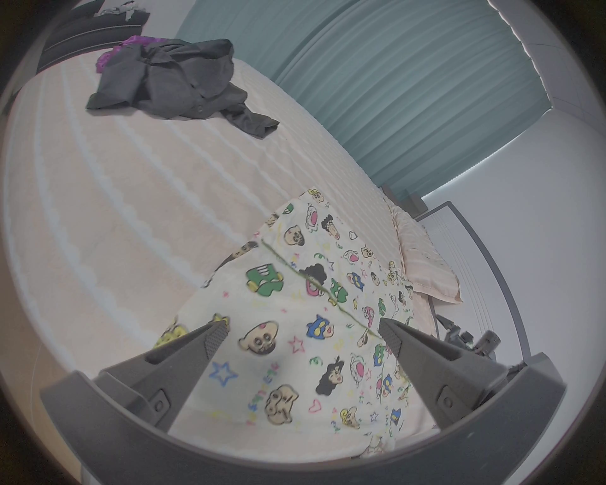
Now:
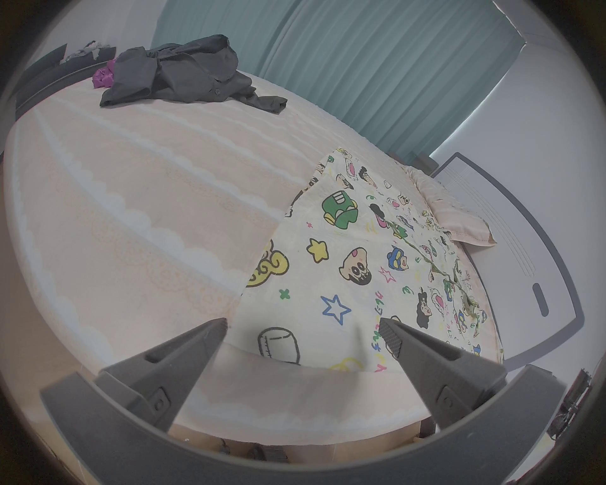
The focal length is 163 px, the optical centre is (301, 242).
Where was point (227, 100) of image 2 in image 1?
[211, 117]
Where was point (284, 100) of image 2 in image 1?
[274, 123]
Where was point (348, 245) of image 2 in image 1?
[258, 318]
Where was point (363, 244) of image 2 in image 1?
[278, 316]
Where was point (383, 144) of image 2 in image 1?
[378, 176]
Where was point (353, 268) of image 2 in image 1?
[256, 339]
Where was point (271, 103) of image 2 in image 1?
[258, 126]
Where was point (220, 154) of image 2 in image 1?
[167, 203]
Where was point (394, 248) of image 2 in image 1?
[317, 318]
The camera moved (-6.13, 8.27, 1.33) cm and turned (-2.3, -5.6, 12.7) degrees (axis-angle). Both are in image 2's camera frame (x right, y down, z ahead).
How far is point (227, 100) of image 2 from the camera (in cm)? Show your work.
Match in image 1: (211, 117)
Lens distortion: too large to triangulate
Estimated depth ≈ 28.1 cm
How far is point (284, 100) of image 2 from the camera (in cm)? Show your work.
Match in image 1: (274, 123)
Lens distortion: too large to triangulate
Estimated depth ≈ 39.2 cm
